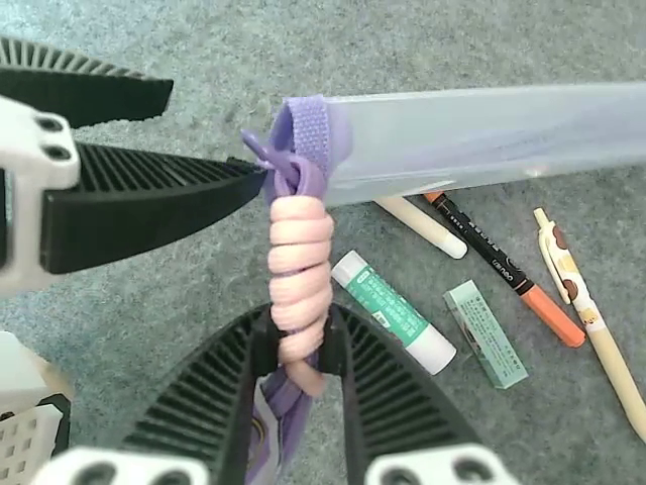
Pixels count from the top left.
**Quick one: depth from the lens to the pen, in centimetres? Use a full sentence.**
From the lens, the pen is about 25.8 centimeters away.

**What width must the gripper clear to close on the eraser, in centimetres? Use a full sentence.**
The real width of the eraser is roughly 1.9 centimeters.

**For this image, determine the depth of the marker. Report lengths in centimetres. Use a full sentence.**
The marker sits 26.6 centimeters from the camera.

